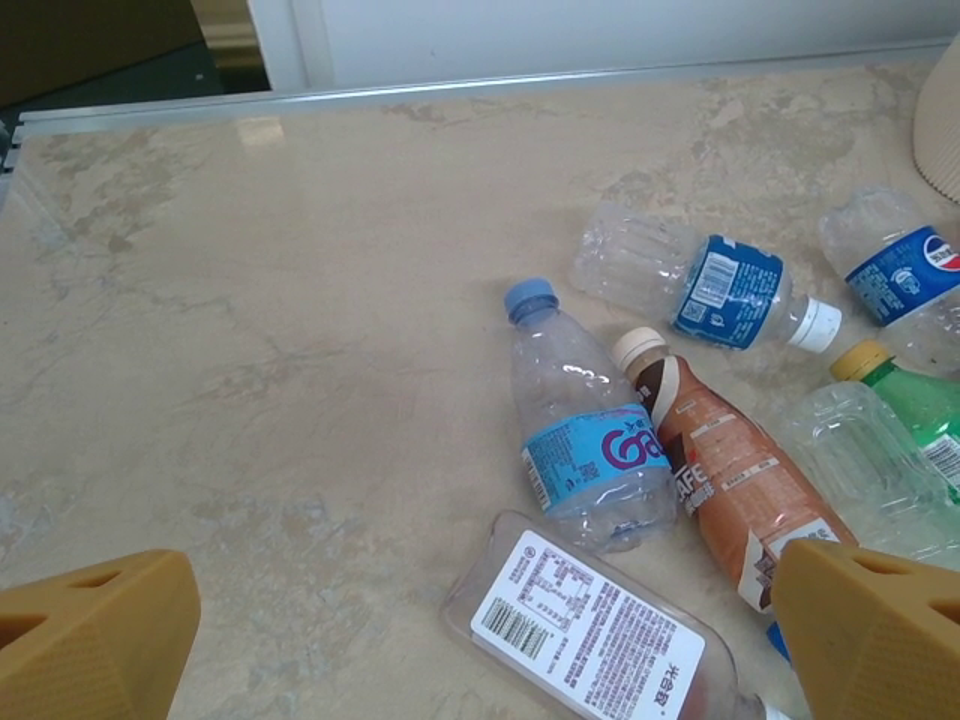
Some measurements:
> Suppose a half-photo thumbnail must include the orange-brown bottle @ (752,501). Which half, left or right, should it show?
right
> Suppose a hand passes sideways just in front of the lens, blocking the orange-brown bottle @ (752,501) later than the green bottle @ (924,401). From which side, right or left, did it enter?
right
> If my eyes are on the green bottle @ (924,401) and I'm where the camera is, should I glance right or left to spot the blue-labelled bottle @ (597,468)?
left
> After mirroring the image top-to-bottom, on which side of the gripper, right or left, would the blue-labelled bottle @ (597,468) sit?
right
